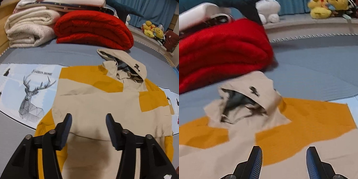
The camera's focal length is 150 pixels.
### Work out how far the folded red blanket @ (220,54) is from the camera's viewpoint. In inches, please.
24.1 inches

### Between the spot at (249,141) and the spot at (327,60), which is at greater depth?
The spot at (327,60)

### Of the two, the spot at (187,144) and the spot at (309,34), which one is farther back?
The spot at (309,34)

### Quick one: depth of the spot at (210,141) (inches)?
13.9 inches

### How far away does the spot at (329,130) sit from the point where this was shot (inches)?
12.7 inches

